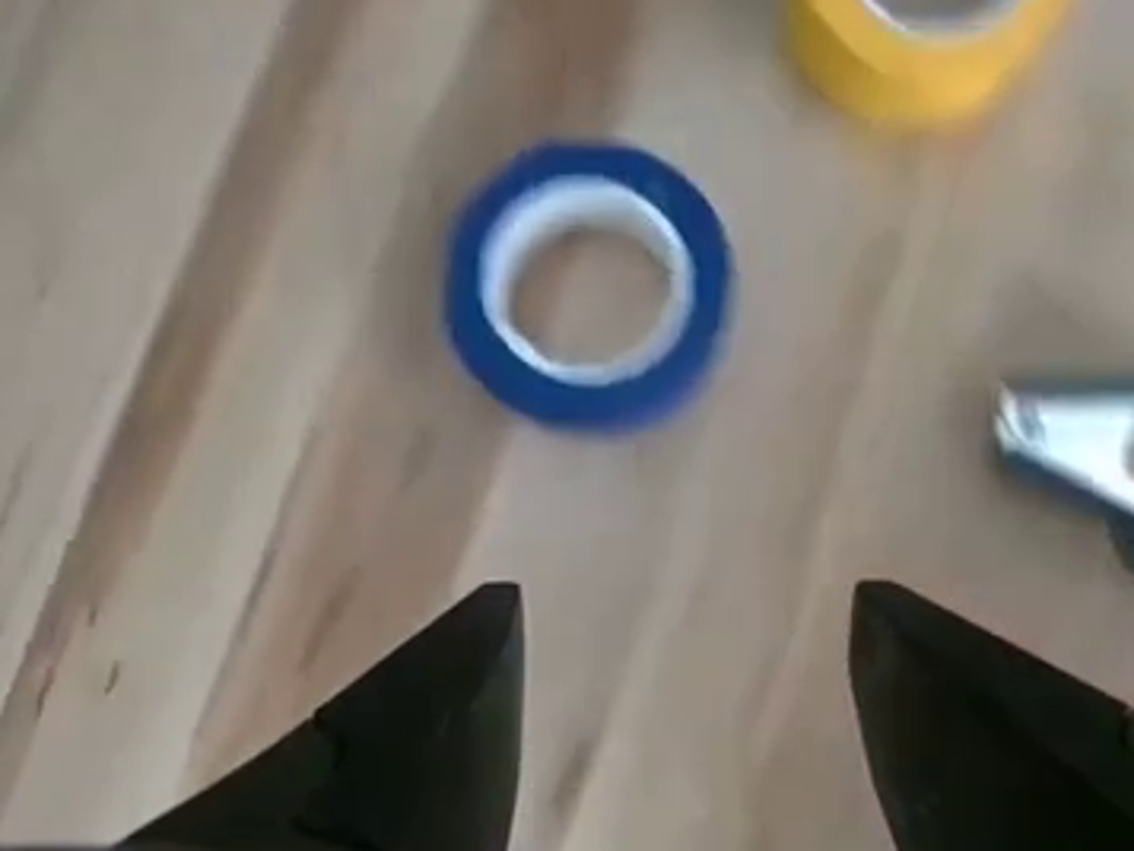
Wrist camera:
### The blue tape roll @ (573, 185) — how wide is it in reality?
2.3 inches

